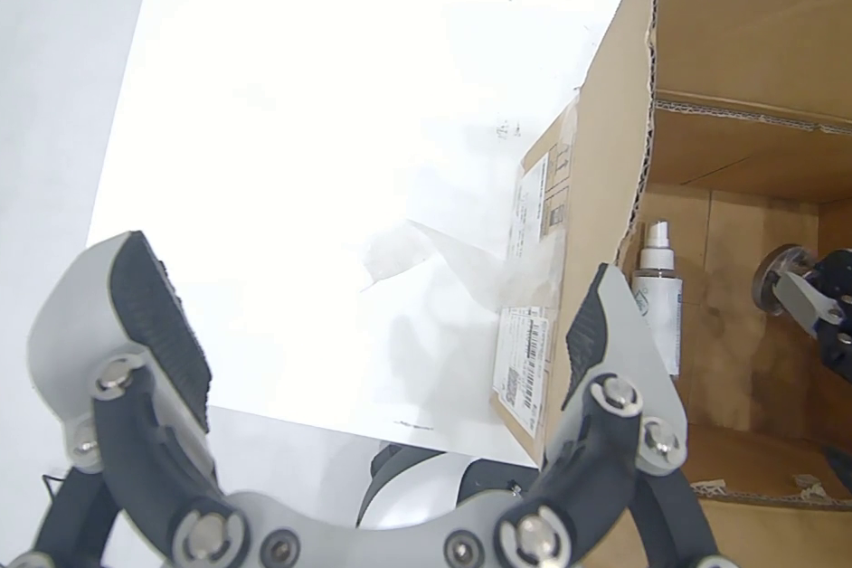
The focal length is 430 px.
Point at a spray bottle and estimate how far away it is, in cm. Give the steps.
Pixel: (660, 300)
Opposite edges: (645, 236), (679, 373)
Apparent size = √((679 - 645)² + (373 - 236)²) = 141 px
True size ≈ 12.0 cm
Depth = focal length × true size / apparent size = 430 × 12.0 / 141 = 36.6 cm
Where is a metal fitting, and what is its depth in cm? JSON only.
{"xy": [771, 274], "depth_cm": 30.8}
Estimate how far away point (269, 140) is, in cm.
43.6
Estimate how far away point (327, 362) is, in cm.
41.4
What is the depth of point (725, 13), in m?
0.206
